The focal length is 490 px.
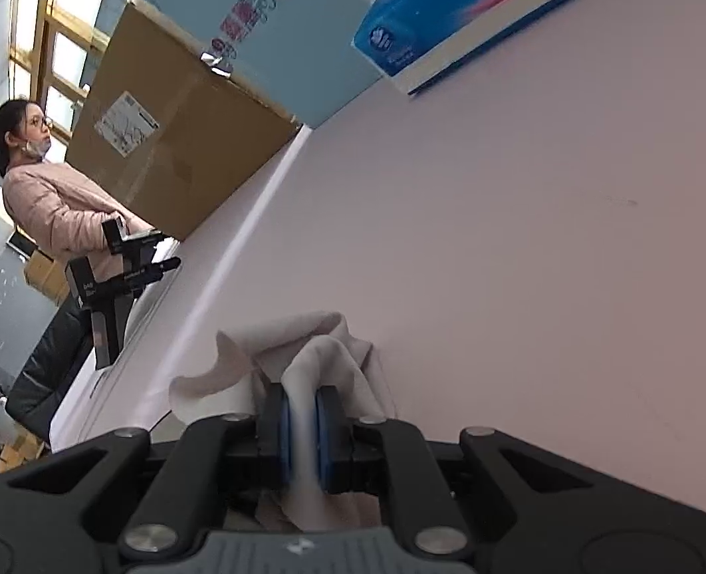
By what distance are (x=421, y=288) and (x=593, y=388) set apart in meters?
0.098

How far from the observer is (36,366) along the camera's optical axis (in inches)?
82.16

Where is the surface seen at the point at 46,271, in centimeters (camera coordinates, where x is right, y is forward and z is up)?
(-318.7, 445.3, 15.4)

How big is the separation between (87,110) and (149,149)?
0.128m

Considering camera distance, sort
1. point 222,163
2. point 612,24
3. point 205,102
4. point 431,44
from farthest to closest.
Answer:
1. point 222,163
2. point 205,102
3. point 431,44
4. point 612,24

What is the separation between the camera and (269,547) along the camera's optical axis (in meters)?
0.054

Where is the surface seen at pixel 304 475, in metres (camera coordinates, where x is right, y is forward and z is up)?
(-0.010, 0.106, -0.043)

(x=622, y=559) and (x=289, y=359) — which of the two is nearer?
(x=622, y=559)

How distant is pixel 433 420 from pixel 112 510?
0.106 metres

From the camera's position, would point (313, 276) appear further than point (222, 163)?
No

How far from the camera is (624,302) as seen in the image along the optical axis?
0.118 m

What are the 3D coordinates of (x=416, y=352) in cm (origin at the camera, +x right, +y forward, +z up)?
(2.3, 17.8, -2.4)

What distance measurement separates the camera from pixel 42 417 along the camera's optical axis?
1937mm

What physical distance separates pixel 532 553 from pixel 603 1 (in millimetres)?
262

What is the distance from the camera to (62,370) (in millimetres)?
2120

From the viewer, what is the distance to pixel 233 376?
0.144 m

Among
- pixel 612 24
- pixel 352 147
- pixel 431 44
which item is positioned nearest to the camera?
pixel 612 24

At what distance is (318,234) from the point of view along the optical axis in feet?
1.098

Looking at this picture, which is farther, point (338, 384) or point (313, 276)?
point (313, 276)

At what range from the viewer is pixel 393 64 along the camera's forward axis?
32.0 cm

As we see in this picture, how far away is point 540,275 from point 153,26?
57.7 cm

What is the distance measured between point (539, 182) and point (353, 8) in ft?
1.032

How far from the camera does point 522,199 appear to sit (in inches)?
7.09
